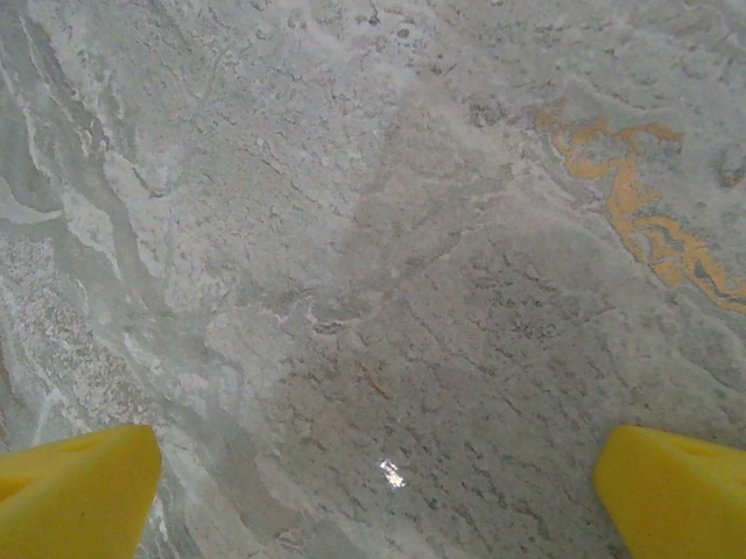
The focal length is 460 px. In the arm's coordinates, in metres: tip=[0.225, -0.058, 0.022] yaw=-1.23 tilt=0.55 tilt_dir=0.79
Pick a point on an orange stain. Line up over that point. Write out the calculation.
Orange stain: at (677, 255)
Where the gripper would land: (398, 435)
Gap right in the picture ≈ 0.056 m
Gap up in the picture ≈ 0.038 m
Picture right, in the arm's axes = (cos(yaw), sin(yaw)) = (cos(-1.23), sin(-1.23)) = (0.334, -0.942)
Picture up, in the arm's axes = (-sin(yaw), cos(yaw)) = (0.942, 0.334)
Move = gap right × picture right + gap up × picture up = 0.056 × (0.334, -0.942) + 0.038 × (0.942, 0.334) = (0.054, -0.040) m
Goal = tip + move = (0.225, -0.058) + (0.054, -0.040) = (0.279, -0.098) m
Distance to move = √(0.054² + (-0.040)²) = 0.067 m
Lined up to begin with (within 0.02 m)? 0.067 ≥ 0.02, so no
